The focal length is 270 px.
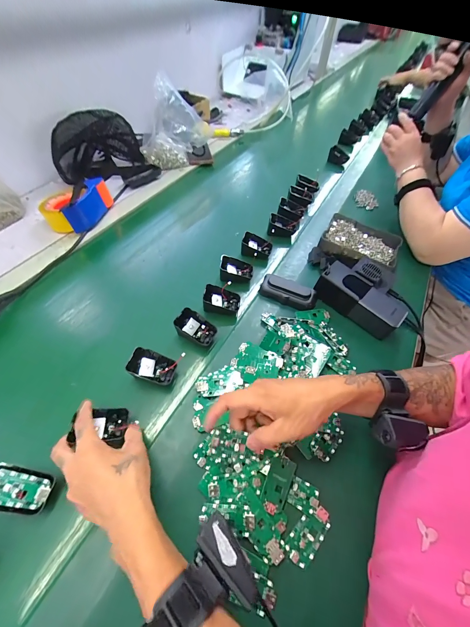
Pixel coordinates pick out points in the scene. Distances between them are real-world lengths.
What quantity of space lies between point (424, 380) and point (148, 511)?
13.72 inches

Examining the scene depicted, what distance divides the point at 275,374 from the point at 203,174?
0.707m

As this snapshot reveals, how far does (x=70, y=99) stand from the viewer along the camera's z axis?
1102mm

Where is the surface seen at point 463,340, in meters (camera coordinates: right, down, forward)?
(0.588, 0.069, 0.692)

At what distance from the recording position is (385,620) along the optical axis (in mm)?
248

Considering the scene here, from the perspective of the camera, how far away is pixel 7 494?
0.309 meters

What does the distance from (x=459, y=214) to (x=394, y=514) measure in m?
0.582

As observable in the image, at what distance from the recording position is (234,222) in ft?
3.529

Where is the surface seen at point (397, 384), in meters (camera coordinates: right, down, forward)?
(0.198, 0.086, 0.328)

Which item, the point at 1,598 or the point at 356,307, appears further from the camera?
the point at 356,307

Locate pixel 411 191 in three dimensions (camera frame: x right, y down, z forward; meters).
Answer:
(0.402, -0.279, 0.615)

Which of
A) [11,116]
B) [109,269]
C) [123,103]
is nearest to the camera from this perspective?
[109,269]

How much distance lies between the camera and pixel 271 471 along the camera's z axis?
13.45 inches

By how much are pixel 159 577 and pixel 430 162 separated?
3.262ft

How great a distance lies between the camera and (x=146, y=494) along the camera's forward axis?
26.2 centimetres

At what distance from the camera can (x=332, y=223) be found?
636 millimetres

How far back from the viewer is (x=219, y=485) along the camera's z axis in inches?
13.13

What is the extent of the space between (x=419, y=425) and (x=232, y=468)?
23.3 cm

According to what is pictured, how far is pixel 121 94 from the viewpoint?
1.018 m

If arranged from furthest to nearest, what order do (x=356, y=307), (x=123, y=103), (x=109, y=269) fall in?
(x=123, y=103)
(x=109, y=269)
(x=356, y=307)

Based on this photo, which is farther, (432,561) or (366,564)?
(366,564)

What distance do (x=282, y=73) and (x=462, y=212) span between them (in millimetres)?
886

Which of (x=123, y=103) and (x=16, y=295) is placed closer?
(x=16, y=295)
